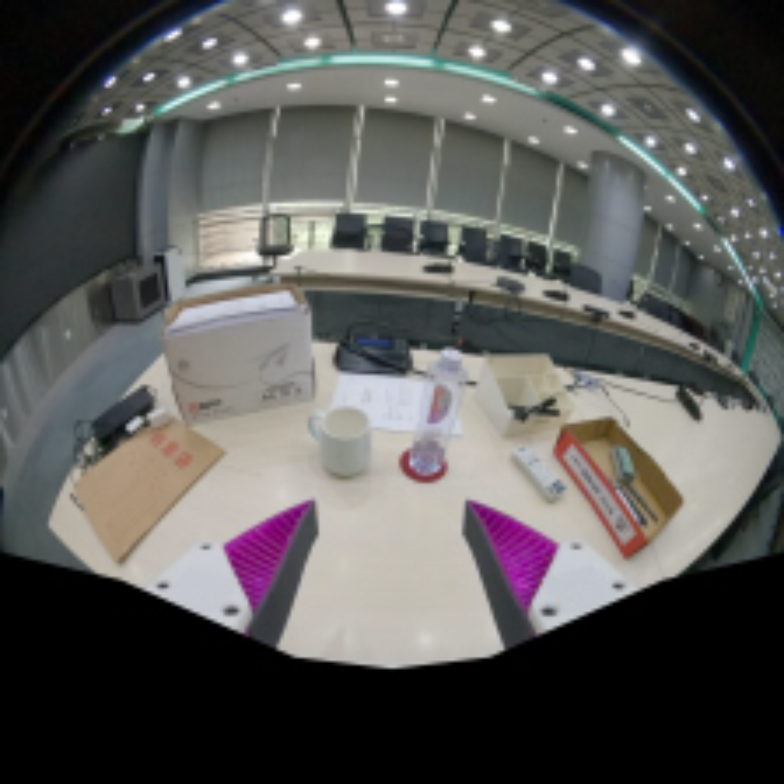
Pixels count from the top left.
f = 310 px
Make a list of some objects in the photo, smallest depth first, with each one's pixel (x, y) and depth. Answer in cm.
- clear plastic bottle: [446, 379]; 42.7 cm
- white paper sheet: [187, 320]; 51.5 cm
- white remote control: [540, 474]; 53.5 cm
- white mug: [344, 435]; 56.2 cm
- white cardboard box: [250, 362]; 56.2 cm
- red cardboard box: [586, 446]; 65.2 cm
- small white box: [505, 379]; 69.5 cm
- white paper sheet: [390, 404]; 71.3 cm
- black office chair: [586, 278]; 296.6 cm
- black office chair: [274, 232]; 414.9 cm
- black office chair: [351, 229]; 419.3 cm
- black office chair: [397, 236]; 436.1 cm
- black office chair: [432, 236]; 462.3 cm
- black office chair: [474, 239]; 462.6 cm
- black office chair: [509, 250]; 478.5 cm
- black office chair: [533, 253]; 515.8 cm
- black office chair: [561, 260]; 530.5 cm

